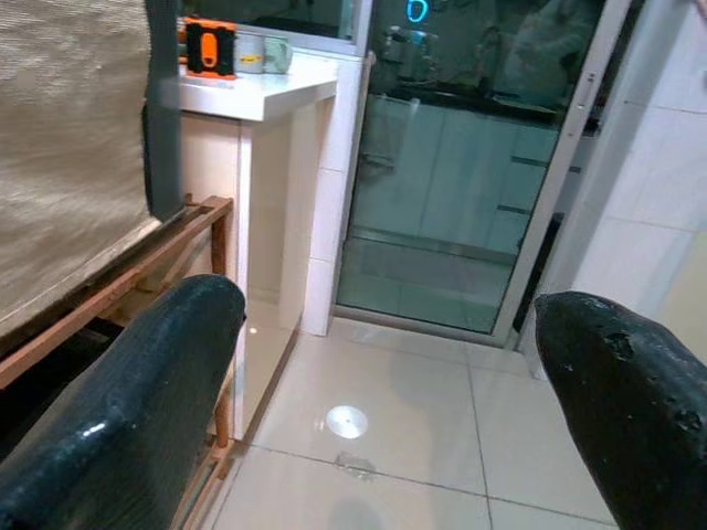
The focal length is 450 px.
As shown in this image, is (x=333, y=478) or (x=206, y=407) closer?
(x=206, y=407)

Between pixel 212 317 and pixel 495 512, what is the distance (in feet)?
3.328

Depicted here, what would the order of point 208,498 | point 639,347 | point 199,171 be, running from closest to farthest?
1. point 639,347
2. point 199,171
3. point 208,498

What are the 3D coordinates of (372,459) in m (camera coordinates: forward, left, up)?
(0.974, -0.037, -0.436)

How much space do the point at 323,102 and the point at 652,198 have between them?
783 millimetres

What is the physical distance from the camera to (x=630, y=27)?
1.025 meters

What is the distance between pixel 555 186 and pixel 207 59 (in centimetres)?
91.2

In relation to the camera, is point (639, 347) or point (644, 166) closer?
point (639, 347)

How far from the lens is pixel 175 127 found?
495mm

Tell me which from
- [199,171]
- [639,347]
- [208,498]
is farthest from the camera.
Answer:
[208,498]

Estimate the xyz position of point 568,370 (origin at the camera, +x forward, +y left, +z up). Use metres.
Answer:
(0.086, -0.041, -0.021)

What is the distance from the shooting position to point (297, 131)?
2.820 ft

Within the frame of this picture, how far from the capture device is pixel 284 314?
1.038 metres

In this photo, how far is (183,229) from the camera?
21.82 inches

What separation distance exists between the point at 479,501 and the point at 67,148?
37.65 inches

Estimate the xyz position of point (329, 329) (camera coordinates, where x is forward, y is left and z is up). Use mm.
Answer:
(1323, 77, -205)

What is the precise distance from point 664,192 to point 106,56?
43.83 inches

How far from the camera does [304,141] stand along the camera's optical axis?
36.48 inches

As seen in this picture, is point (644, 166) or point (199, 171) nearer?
point (199, 171)

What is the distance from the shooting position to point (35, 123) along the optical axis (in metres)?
0.310

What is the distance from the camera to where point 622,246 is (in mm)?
1076

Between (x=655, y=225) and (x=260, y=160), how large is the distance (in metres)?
0.922

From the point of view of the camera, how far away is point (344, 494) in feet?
2.971
